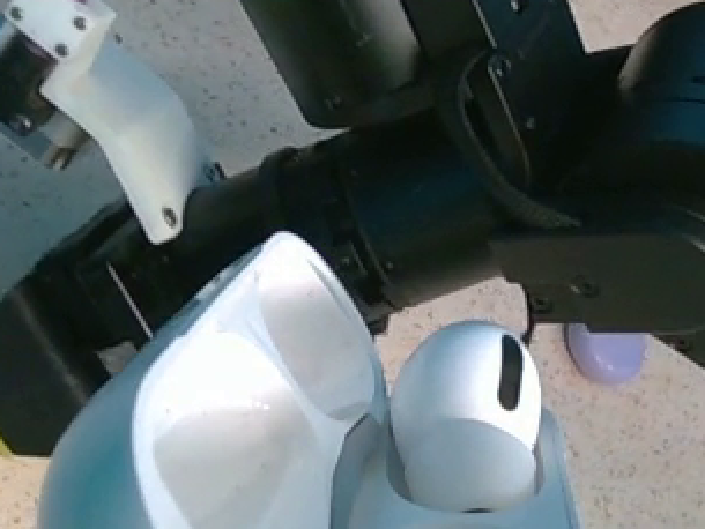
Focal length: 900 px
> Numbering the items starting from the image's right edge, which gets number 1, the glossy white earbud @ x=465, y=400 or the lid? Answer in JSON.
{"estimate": "the glossy white earbud"}
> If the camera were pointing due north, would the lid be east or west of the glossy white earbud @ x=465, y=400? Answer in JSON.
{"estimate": "west"}
